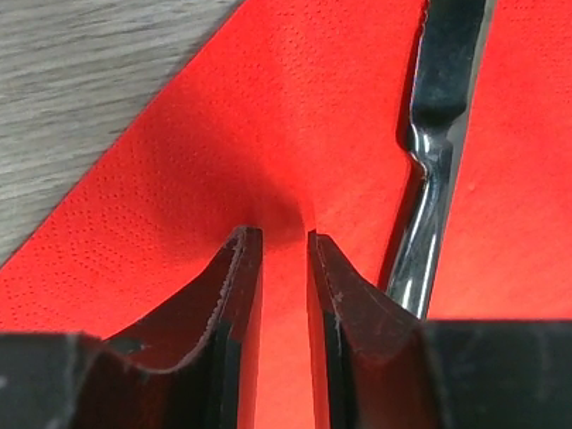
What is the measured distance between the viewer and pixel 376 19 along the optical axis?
0.435 ft

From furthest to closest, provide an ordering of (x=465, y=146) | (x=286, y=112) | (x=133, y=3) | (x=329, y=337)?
1. (x=465, y=146)
2. (x=286, y=112)
3. (x=133, y=3)
4. (x=329, y=337)

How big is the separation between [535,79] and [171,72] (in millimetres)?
104

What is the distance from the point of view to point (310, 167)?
0.489ft

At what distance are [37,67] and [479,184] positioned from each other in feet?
0.418

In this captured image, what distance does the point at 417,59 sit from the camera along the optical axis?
5.45 inches

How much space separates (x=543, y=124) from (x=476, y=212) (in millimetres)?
34

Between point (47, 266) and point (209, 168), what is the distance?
4.7 cm

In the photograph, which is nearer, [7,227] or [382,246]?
[7,227]

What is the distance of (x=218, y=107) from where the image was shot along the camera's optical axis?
0.435ft

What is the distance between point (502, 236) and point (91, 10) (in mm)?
144

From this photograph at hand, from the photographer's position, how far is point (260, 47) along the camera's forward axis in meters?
0.128

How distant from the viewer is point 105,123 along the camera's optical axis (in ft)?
0.416

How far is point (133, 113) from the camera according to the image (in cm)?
12.8

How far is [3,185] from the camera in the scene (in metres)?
0.127

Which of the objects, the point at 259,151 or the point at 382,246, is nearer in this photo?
the point at 259,151

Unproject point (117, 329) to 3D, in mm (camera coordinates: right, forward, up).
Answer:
(-47, 158, -32)

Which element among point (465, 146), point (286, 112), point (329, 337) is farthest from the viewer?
point (465, 146)

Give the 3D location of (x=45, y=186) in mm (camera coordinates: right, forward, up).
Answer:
(-56, 130, 7)

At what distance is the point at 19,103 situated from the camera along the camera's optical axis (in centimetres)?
11.9

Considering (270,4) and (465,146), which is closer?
(270,4)

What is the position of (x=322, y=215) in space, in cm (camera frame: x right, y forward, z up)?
(1.1, 15.9, 0.0)

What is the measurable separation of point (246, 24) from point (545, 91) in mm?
94
